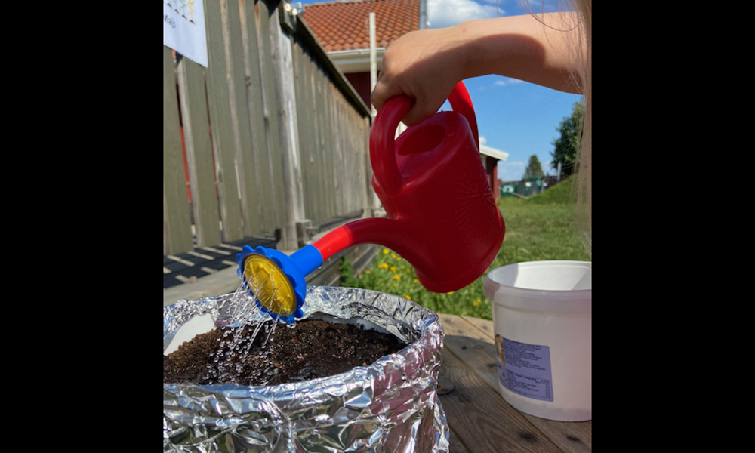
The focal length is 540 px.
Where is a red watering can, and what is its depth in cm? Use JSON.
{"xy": [413, 207], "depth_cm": 56.0}
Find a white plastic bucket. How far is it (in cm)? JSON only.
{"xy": [544, 337], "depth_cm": 59.5}
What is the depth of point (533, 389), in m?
0.607
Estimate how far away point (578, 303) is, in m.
0.579
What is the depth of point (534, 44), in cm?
55.1
